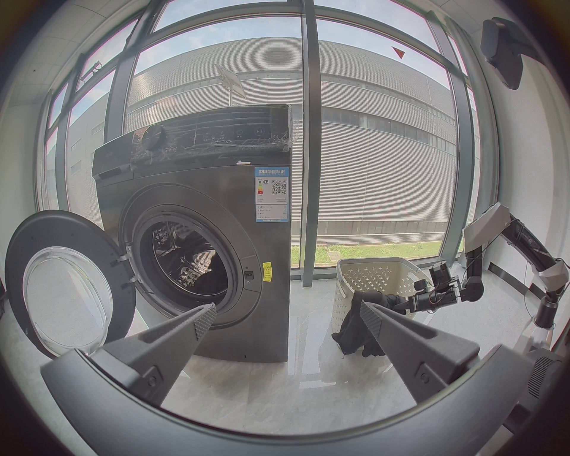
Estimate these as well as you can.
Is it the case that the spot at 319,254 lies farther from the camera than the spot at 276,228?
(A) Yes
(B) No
A
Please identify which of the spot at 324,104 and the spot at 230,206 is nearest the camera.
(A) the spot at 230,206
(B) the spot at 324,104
A
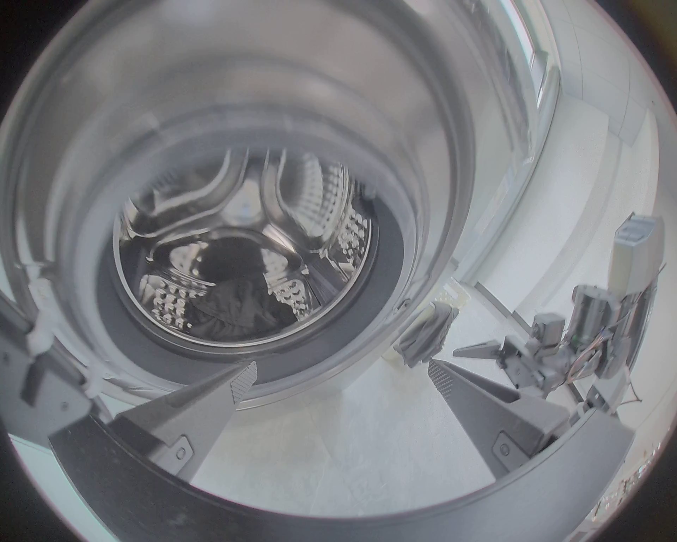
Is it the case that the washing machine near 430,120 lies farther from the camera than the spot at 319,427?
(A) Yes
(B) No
B
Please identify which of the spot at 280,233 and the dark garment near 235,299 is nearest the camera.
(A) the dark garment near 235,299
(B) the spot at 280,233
A
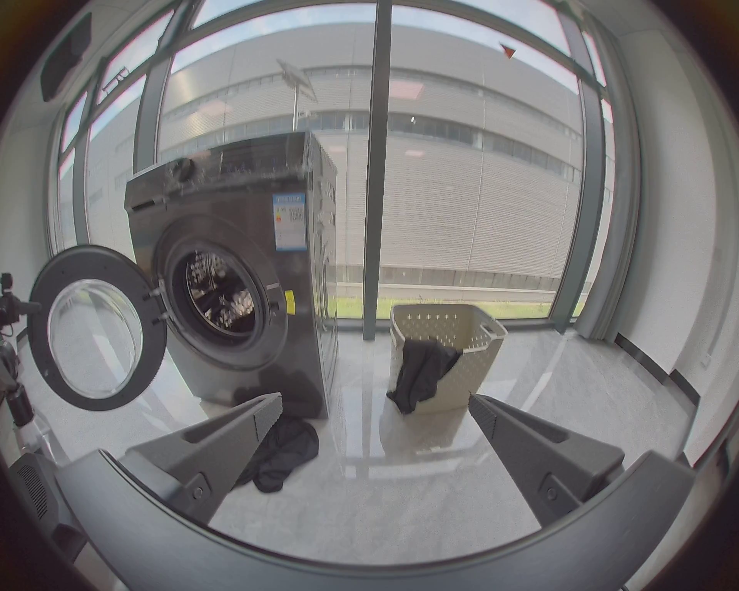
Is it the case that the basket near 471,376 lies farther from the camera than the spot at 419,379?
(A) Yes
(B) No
A
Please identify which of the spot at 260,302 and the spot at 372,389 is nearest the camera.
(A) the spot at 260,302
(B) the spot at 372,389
A
